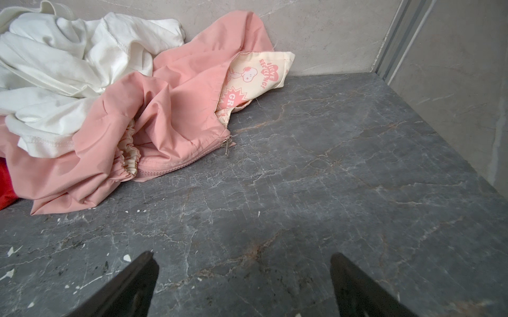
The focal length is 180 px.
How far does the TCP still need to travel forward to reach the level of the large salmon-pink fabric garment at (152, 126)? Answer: 14.3 centimeters.
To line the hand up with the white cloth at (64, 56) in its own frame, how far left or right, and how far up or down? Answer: 21.2 centimeters to the left / 9.4 centimeters up.
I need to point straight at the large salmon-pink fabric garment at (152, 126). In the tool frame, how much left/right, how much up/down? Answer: 10.6 centimeters to the left / 2.5 centimeters up.
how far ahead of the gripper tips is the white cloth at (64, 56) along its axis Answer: 18.2 centimeters.
